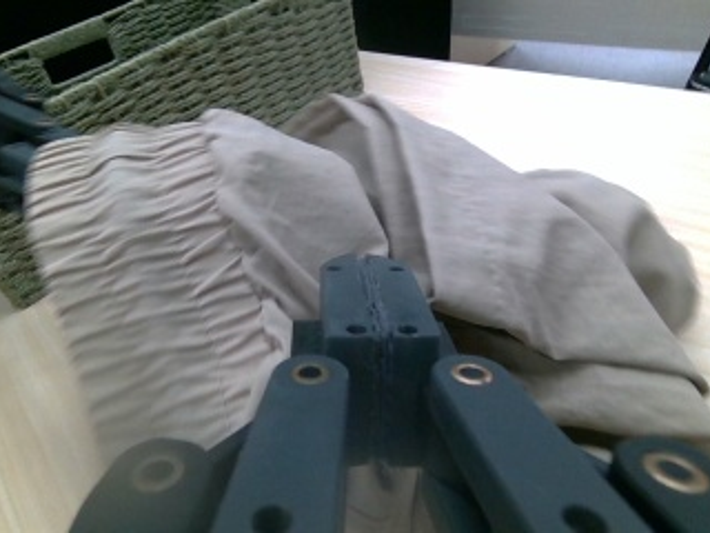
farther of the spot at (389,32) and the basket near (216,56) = The spot at (389,32).
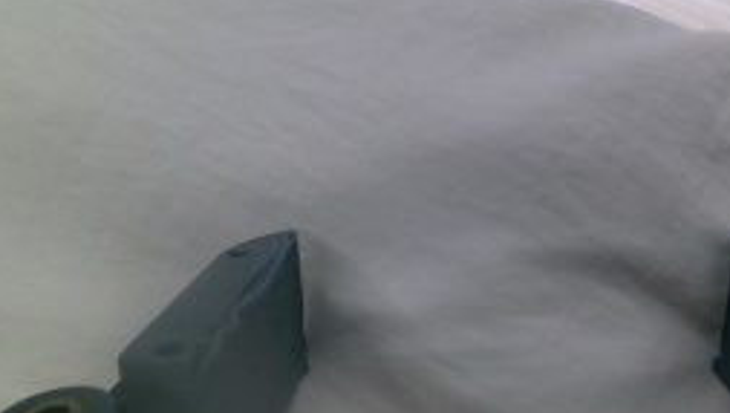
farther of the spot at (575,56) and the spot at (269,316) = The spot at (575,56).
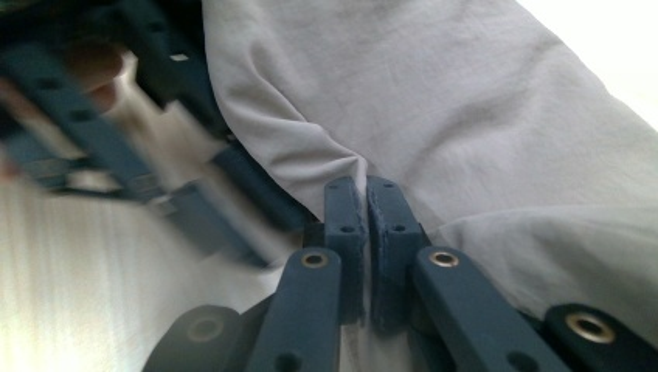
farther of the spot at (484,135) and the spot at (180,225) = The spot at (484,135).
